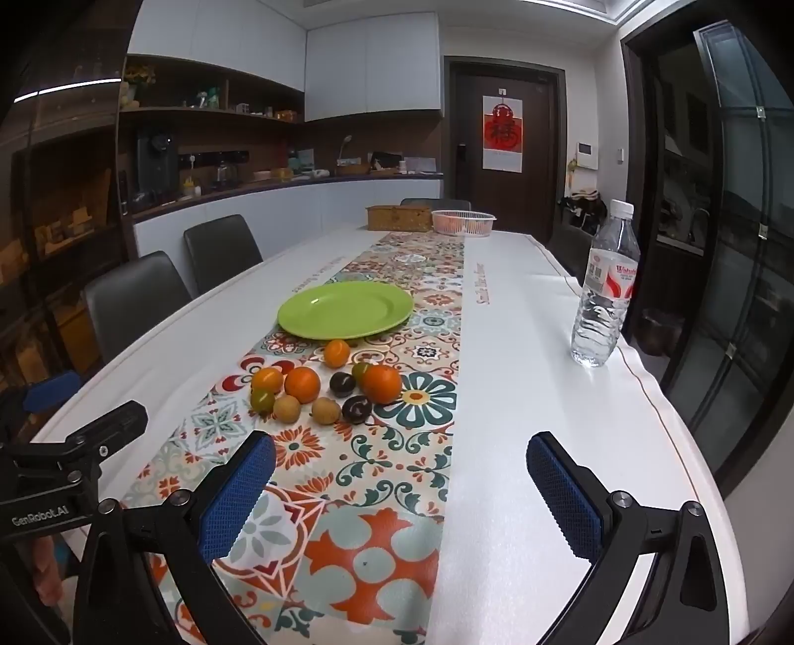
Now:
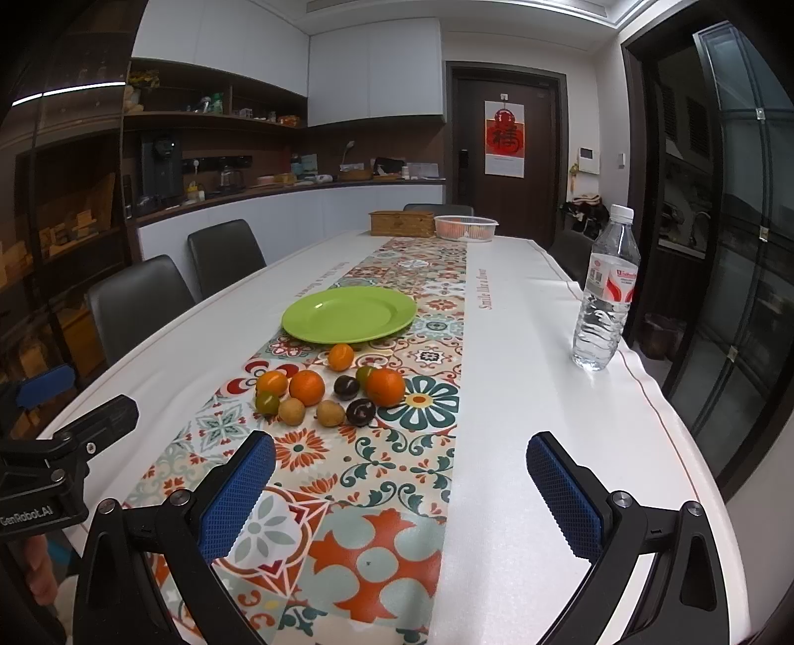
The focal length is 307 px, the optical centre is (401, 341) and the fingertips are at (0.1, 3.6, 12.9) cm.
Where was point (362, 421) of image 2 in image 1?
[359, 419]
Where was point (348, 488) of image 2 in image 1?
[344, 487]
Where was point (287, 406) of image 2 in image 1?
[282, 403]
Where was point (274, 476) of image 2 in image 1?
[272, 476]
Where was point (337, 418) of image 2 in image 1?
[332, 415]
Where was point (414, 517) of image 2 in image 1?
[411, 516]
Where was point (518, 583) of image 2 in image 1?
[517, 583]
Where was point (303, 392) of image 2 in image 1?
[299, 389]
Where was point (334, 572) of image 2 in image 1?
[330, 572]
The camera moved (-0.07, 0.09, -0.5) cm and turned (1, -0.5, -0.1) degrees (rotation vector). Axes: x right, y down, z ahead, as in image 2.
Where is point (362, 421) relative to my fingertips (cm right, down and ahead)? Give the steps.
Match in image 1: (359, 419)
Lens distortion: small
With the camera's turn undone = (359, 419) rotated by (-1, 0.5, 0.1) degrees = (361, 425)
Shift in y = 425 - 421 = 4 px, too small to triangulate
Depth by eye: about 28.5 cm
Right of the camera: about -3.7 cm
Down from the camera: about 7.7 cm
From the fingertips = (right, down, depth) - fingertips = (-3.7, 7.7, 28.5) - (0.1, 3.6, 12.9) = (-3.8, 4.1, 15.6) cm
If I closed now, would that point be between the fingertips? no
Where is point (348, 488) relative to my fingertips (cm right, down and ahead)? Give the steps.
Match in image 1: (344, 487)
Lens distortion: small
With the camera's turn undone = (344, 487) rotated by (-1, 0.5, 0.1) degrees = (346, 493)
Shift in y = 493 - 488 = 5 px, too small to triangulate
Depth by eye: about 22.8 cm
Right of the camera: about -4.4 cm
Down from the camera: about 12.1 cm
From the fingertips = (right, down, depth) - fingertips = (-4.4, 12.1, 22.8) - (0.1, 3.6, 12.9) = (-4.5, 8.5, 9.9) cm
If I closed now, would that point be between the fingertips? no
